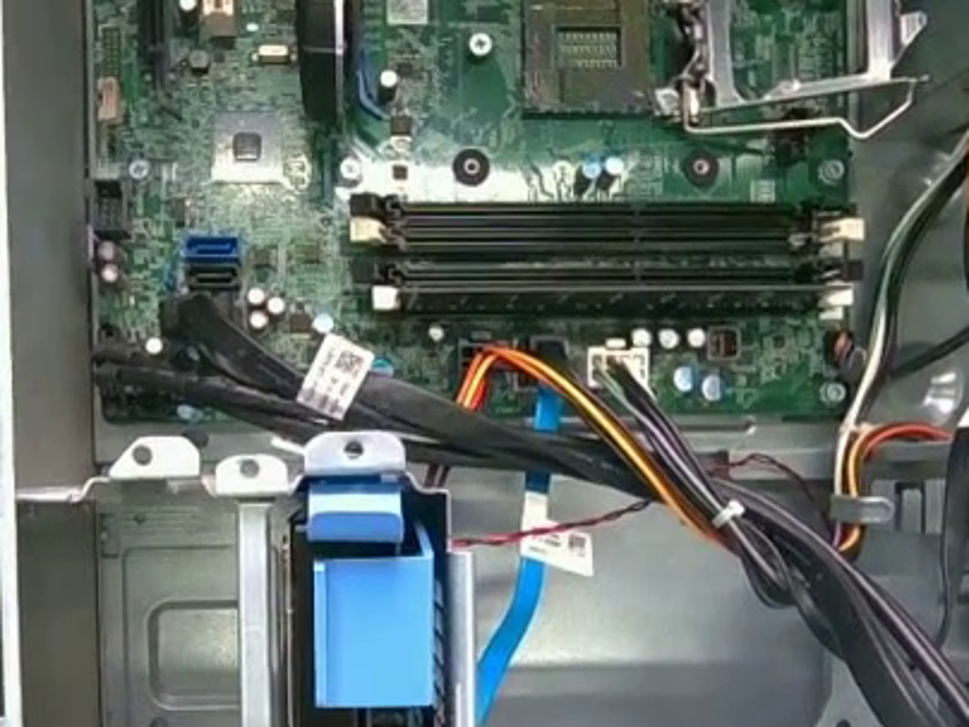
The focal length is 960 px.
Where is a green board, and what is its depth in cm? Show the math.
Position in the image: (161, 135)
Edges: (93, 158), (846, 171)
Size in pixels = sqrt((846 - 93)**2 + (171 - 158)**2) = 753 px
Real size ~ 24.1 cm
Depth = focal length * real size / size in pixels = 960 * 24.1 / 753 = 30.7 cm
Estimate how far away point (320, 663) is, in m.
0.16
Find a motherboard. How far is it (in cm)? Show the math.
Position in the image: (384, 133)
Edges: (92, 167), (847, 167)
Size in pixels = 847 - 92 = 755 px
Real size ~ 24.2 cm
Depth = focal length * real size / size in pixels = 960 * 24.2 / 755 = 30.8 cm
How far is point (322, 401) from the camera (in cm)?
23.9
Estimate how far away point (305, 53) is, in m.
0.24
